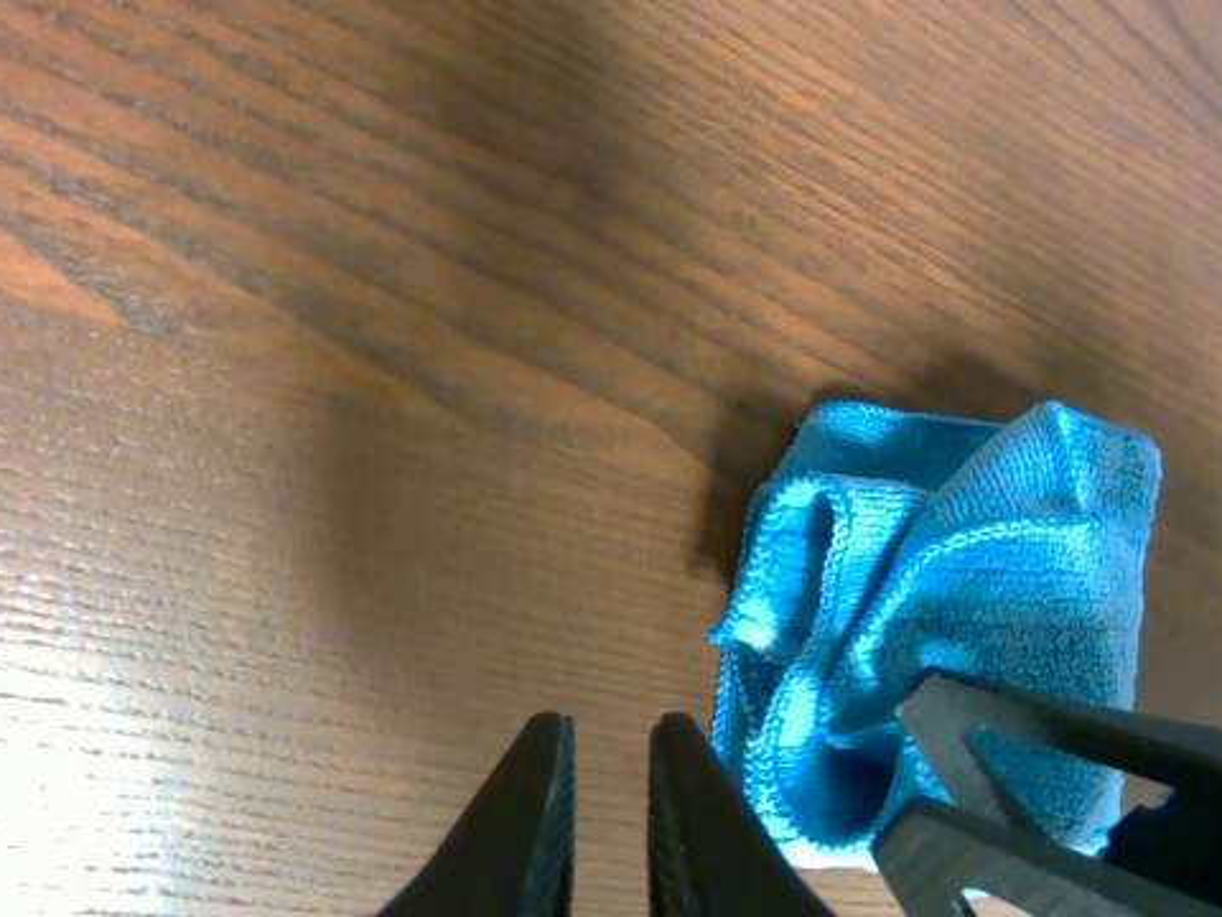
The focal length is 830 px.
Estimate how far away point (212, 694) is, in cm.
18.1
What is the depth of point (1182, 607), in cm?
31.6
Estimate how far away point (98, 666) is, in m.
0.17
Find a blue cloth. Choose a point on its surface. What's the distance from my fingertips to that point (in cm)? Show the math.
Where the fingertips would meet: pixel (595, 752), depth ≈ 9.5 cm
Blue cloth: pixel (945, 531), depth ≈ 19.2 cm
Forward = object depth - fingertip depth = 19.2 - 9.5 = 9.7 cm
Right of the fingertips ≈ 8.1 cm
Down from the fingertips ≈ -1.7 cm
Straight-line distance = √(forward² + right² + down²) = √(9.7² + 8.1² + (-1.7)²) = 12.8 cm
